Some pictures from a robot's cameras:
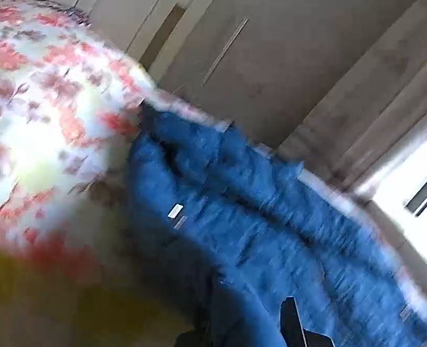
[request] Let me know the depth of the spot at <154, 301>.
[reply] Somewhere near 0.23 m.
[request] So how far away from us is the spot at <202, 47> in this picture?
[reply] 1.36 m or so.
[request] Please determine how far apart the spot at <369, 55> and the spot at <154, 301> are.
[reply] Close to 1.36 m.
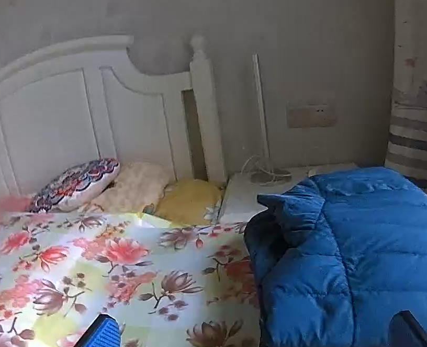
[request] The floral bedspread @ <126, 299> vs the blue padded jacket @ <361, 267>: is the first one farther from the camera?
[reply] Yep.
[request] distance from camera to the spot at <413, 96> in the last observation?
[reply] Approximately 0.84 m.
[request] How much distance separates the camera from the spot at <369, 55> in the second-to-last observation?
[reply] The depth is 1.22 m.
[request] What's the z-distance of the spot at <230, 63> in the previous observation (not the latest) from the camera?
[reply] The spot at <230, 63> in the previous observation (not the latest) sits about 1.41 m away.
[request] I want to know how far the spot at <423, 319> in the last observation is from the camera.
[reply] Around 0.20 m.
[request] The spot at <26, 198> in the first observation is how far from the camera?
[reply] The depth is 0.23 m.
